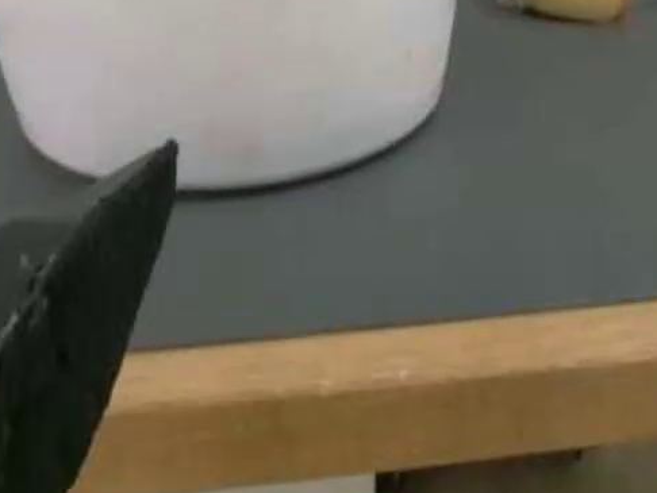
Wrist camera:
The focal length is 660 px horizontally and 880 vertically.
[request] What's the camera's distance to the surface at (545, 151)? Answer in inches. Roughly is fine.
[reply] About 10 in
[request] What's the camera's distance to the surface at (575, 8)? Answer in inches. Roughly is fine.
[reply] About 15 in
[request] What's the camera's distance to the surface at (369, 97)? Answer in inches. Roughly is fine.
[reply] About 9 in
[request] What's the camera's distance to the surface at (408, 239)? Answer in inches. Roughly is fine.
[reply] About 8 in
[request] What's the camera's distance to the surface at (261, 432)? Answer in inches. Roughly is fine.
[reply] About 7 in
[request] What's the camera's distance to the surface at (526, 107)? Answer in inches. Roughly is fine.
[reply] About 12 in
